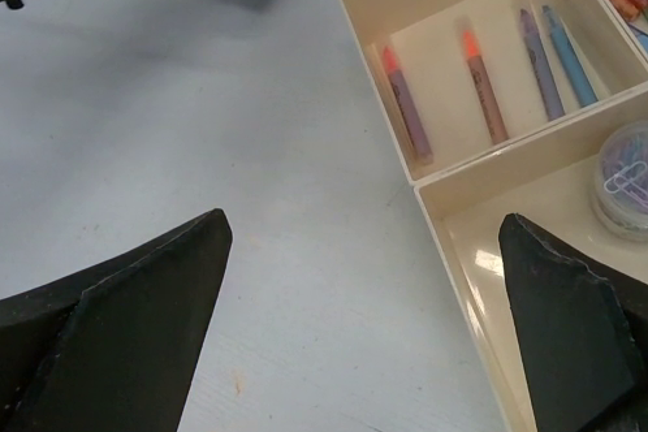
gap between jaw tips and the orange pen near (x=476, y=65)? Use cm.
25.6

what's the side-to-side gap from the fingers to the purple pen near (x=404, y=98)
Use cm. Positive means left.
-1.9

find the forward offset of the purple pen near (x=404, y=98) from the fingertips along the tool axis
Use cm.
20.5

How far off are the gripper fingertips from the blue pen near (x=580, y=82)? Use cm.
25.5

